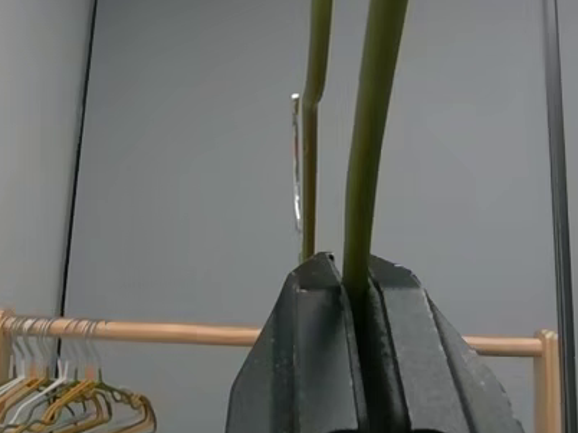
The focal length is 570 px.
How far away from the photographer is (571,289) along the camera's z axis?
3.659ft

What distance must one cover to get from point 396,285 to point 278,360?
0.020 meters

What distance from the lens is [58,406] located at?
0.694 m

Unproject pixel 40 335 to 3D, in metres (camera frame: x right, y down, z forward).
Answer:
(-0.339, 0.164, 0.763)

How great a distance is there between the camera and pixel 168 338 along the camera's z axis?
30.13 inches

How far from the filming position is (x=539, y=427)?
59.7 cm

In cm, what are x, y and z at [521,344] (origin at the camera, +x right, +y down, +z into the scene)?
(26.1, 14.5, 62.7)

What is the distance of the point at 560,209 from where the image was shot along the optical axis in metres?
1.137

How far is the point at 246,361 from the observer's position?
0.070 meters

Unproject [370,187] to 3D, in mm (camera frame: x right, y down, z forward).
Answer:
(11, -4, 77)

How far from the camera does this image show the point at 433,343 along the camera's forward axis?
0.070m

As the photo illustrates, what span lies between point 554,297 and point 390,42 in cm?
118.5

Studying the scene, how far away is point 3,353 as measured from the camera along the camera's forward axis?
762 millimetres

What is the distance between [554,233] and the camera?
44.58 inches
